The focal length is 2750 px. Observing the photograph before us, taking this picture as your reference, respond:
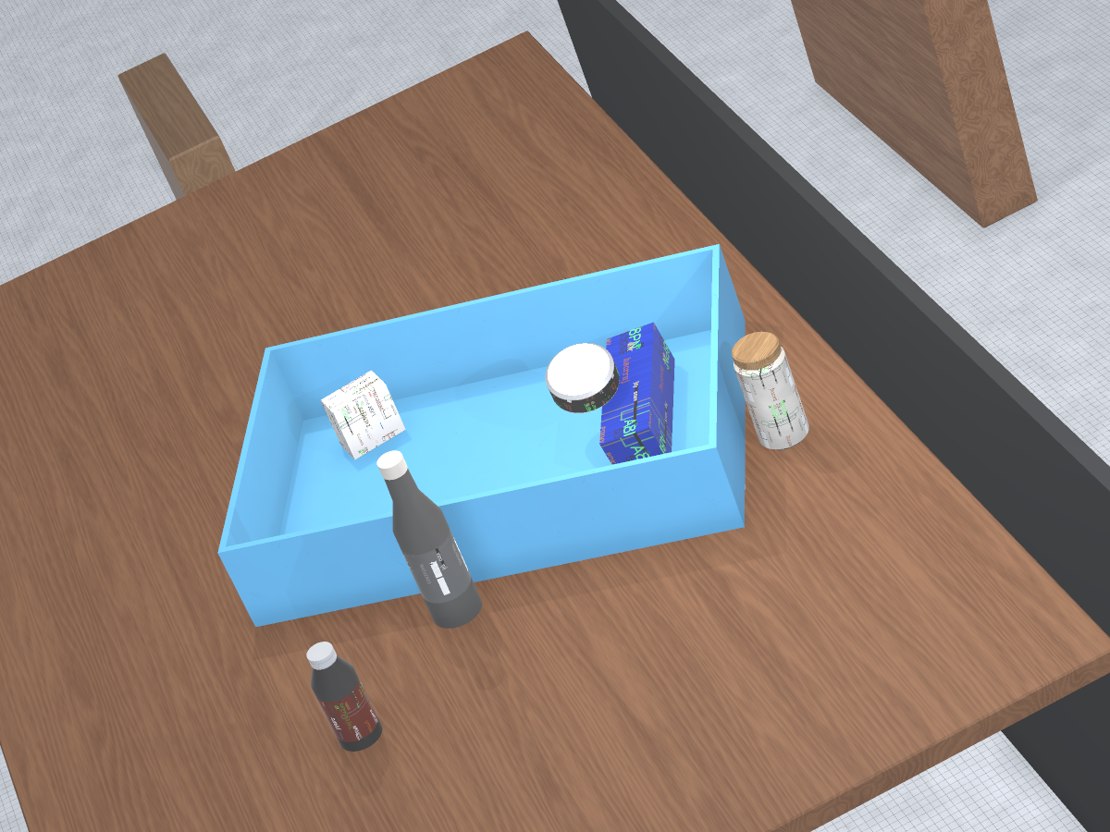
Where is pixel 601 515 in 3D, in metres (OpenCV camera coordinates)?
(0.053, 0.113, 3.126)

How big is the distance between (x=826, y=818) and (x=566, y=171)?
1.346 meters

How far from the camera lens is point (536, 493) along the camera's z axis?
311.1 centimetres

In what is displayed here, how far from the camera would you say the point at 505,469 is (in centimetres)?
334.7

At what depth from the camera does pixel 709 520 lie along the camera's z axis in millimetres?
3121

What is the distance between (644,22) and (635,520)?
2.648m

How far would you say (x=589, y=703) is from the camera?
2.974 m

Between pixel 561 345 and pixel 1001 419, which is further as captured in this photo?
pixel 561 345

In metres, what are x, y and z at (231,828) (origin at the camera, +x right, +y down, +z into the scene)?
(-0.352, 0.450, 2.996)

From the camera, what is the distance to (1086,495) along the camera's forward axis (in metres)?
2.874

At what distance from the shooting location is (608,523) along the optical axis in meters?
3.133

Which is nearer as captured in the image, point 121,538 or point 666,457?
point 666,457

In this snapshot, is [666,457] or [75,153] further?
[75,153]

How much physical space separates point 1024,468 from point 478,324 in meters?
0.762

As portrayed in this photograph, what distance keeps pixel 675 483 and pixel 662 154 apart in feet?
3.441

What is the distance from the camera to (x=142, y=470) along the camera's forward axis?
3.598 m

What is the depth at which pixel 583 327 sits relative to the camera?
11.318 ft
